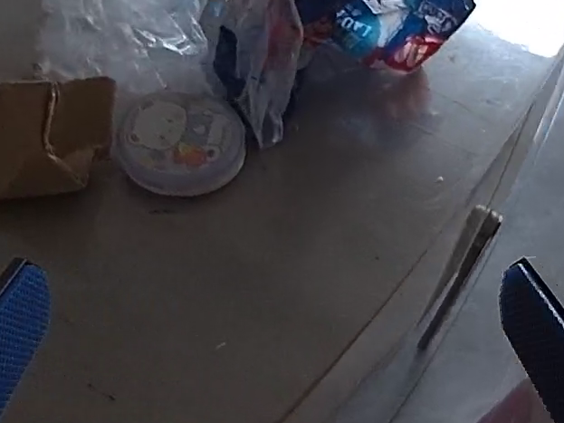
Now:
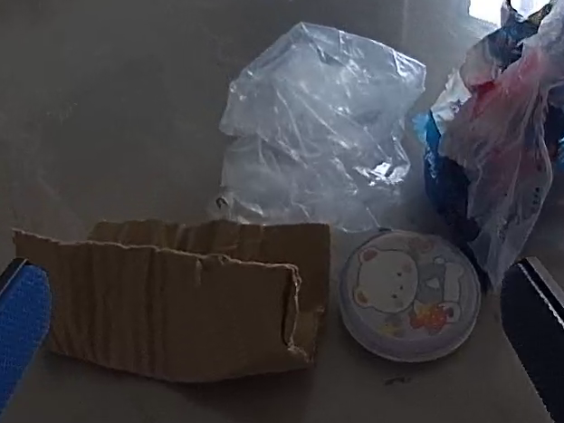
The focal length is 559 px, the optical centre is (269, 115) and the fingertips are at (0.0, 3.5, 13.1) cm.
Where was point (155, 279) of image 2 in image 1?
out of view
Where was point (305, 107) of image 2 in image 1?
out of view
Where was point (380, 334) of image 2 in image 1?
[145, 167]
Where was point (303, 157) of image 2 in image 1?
[101, 24]
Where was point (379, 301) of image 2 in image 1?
[148, 140]
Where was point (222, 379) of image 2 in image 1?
[7, 195]
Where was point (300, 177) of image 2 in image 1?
[96, 41]
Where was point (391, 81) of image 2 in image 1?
out of view
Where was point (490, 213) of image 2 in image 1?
[252, 69]
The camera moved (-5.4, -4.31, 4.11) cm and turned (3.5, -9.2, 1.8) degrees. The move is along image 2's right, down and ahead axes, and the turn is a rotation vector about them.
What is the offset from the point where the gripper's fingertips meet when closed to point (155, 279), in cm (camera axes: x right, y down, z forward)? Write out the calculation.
Match in image 1: out of view, so can't triangulate
Depth ≈ 18.9 cm
Right of the camera ≈ -4.0 cm
Down from the camera ≈ 5.8 cm
From the fingertips = (right, down, depth) - fingertips = (-4.0, 5.8, 18.9) - (0.0, 3.5, 13.1) = (-4.0, 2.3, 5.8) cm
Between the fingers? no
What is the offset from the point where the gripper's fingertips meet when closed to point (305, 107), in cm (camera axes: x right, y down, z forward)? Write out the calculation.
Match in image 1: out of view, so can't triangulate
Depth ≈ 23.6 cm
Right of the camera = (x - centre x) × depth / focal length = (305 - 269) × 23.6 / 559 = 1.5 cm
Down from the camera = (y - centre y) × depth / focal length = (107 - 115) × 23.6 / 559 = -0.3 cm
From the fingertips = (right, down, depth) - fingertips = (1.5, -0.3, 23.6) - (0.0, 3.5, 13.1) = (1.5, -3.8, 10.5) cm
Between the fingers? no
